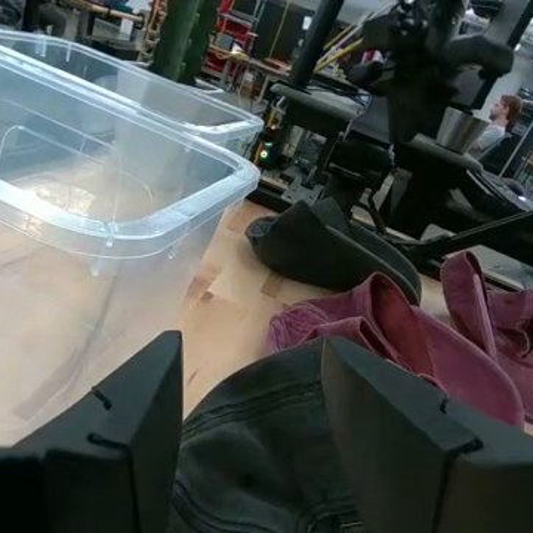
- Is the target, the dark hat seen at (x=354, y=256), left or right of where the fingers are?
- Right
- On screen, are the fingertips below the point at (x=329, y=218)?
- Yes
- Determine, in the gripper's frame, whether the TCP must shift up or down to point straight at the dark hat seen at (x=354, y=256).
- Down
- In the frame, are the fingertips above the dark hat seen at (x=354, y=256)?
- No
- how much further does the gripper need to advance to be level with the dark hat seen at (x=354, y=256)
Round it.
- 32 cm
